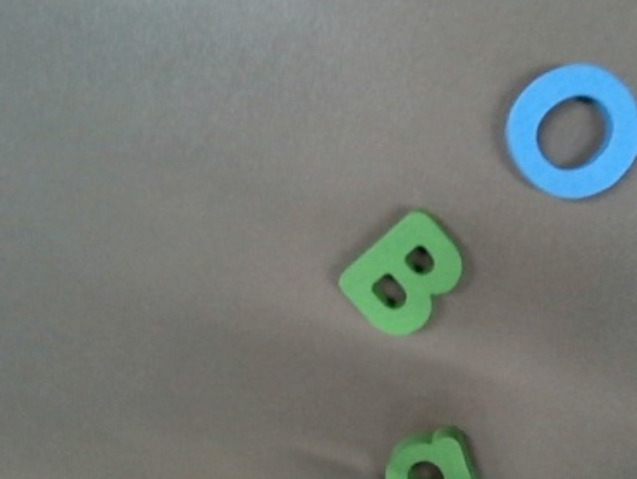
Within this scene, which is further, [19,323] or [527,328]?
[19,323]

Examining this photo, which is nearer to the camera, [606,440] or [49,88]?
[606,440]

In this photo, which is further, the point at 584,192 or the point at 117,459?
the point at 117,459

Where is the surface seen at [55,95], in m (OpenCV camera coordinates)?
(-0.072, -0.039, 0.199)

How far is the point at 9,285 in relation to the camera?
21.1 cm

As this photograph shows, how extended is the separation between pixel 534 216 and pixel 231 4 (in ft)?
0.321

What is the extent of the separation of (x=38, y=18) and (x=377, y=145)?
9.9cm

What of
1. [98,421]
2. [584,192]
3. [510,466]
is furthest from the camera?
[98,421]

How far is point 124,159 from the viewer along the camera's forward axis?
0.647 ft

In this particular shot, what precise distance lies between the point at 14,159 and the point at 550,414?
0.556ft

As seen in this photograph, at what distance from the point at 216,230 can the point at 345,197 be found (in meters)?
0.038

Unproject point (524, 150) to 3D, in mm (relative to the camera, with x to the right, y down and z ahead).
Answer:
(52, -22, 166)

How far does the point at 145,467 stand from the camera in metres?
0.210

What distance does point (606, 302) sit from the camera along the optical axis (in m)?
0.173

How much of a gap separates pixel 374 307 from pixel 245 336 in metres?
0.041

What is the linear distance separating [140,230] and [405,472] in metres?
0.103

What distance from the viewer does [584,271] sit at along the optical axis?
0.174 metres

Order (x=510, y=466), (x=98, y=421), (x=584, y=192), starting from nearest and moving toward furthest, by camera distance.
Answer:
(x=584, y=192) < (x=510, y=466) < (x=98, y=421)

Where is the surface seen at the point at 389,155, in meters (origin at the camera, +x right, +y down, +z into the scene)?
(0.020, -0.022, 0.181)

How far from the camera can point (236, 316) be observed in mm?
197

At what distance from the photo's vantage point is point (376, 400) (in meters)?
0.191

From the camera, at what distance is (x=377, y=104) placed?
180mm

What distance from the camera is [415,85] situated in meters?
0.177
